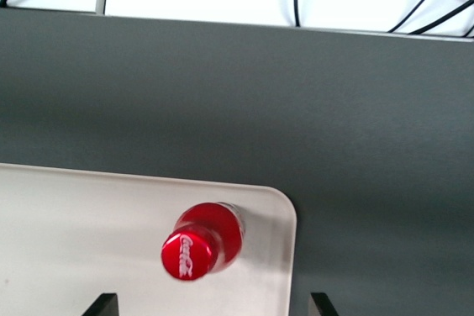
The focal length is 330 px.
The tray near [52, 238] vs the bottle, closer to tool tip?
Answer:
the bottle
